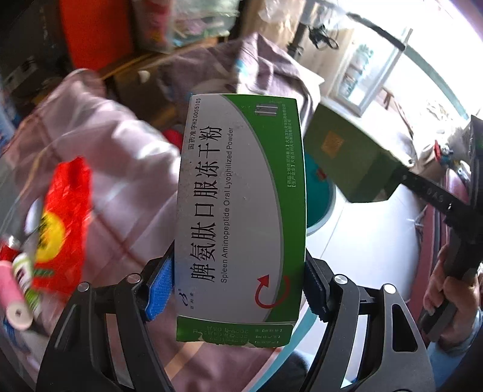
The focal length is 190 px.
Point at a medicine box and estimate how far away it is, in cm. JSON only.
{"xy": [238, 211], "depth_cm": 9.6}
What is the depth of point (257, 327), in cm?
8.6
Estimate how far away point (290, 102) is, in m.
0.106
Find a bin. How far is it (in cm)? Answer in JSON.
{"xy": [320, 199], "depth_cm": 37.4}
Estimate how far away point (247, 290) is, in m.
0.089
